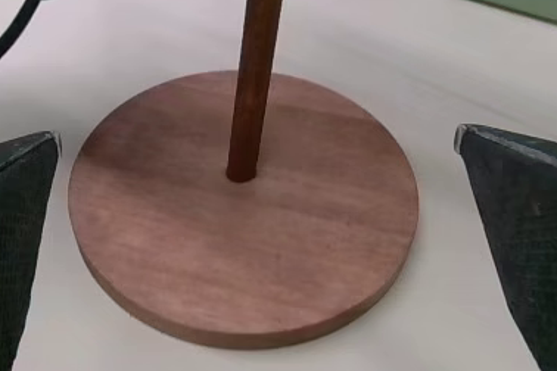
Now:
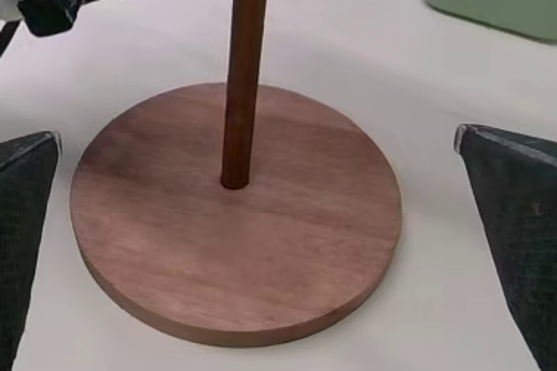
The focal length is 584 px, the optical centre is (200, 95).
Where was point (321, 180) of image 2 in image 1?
[333, 172]
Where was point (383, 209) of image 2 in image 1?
[398, 203]
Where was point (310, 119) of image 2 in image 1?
[320, 109]
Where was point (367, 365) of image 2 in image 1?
[381, 368]
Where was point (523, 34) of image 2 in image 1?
[546, 18]
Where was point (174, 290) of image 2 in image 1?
[177, 288]
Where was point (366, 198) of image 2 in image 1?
[379, 190]
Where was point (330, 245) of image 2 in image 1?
[342, 240]
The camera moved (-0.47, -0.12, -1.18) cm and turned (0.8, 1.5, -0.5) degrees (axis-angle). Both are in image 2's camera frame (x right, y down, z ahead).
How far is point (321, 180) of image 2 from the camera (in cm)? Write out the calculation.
Match in image 1: (333, 172)
Lens distortion: small
With the camera's turn undone = (333, 172) rotated by (-0.8, -1.5, 0.5) degrees = (317, 181)
Parallax in x = 317 - 321 = -4 px, too small to triangulate
Depth ≈ 26.3 cm
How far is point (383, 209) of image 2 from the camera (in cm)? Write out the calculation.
Match in image 1: (398, 203)
Lens distortion: small
With the camera's turn undone = (398, 203) rotated by (-0.8, -1.5, 0.5) degrees = (381, 212)
Parallax in y = 212 - 209 = 3 px, too small to triangulate
Depth ≈ 25.0 cm
